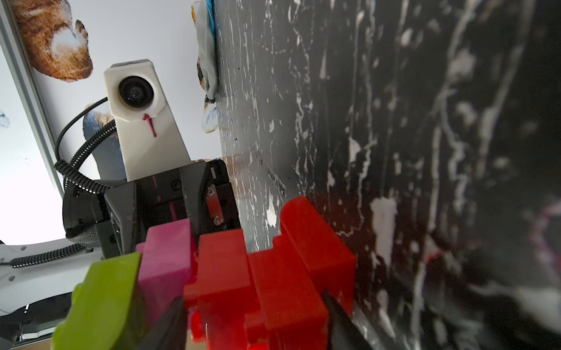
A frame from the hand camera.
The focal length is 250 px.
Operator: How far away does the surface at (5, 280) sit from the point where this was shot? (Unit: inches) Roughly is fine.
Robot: 9
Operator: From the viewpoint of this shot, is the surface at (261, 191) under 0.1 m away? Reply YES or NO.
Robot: NO
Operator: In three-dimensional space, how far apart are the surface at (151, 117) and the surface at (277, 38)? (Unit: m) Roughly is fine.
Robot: 0.10
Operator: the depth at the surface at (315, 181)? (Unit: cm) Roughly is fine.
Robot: 12
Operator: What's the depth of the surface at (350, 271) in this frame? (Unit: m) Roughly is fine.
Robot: 0.10
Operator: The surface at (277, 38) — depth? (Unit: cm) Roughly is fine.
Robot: 14
